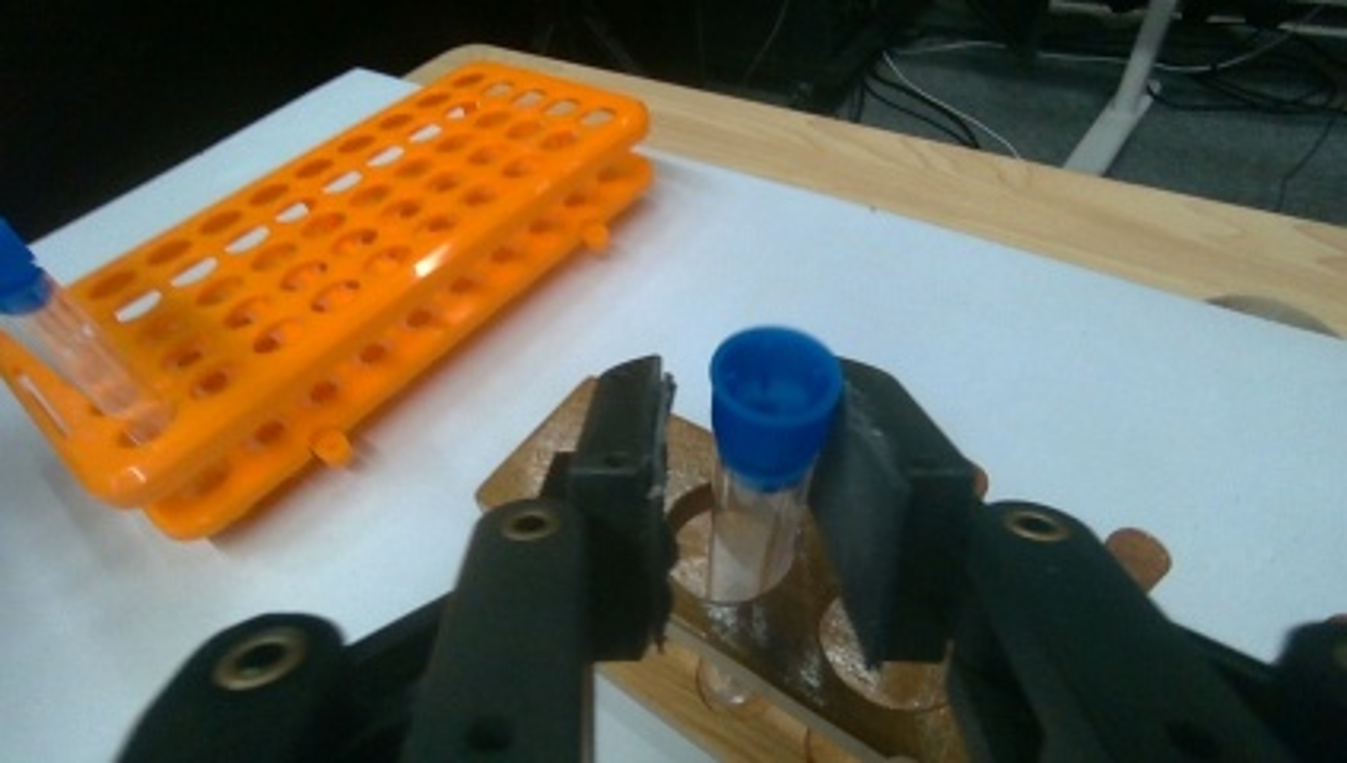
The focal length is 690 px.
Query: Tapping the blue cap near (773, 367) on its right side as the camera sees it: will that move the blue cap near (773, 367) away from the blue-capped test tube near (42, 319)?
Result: No.
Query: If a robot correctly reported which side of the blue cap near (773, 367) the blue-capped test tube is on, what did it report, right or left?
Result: Left.
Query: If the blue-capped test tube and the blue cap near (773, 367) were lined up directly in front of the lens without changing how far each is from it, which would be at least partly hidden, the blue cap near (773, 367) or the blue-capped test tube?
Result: The blue-capped test tube.
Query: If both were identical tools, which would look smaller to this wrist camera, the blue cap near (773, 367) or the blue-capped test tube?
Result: The blue-capped test tube.
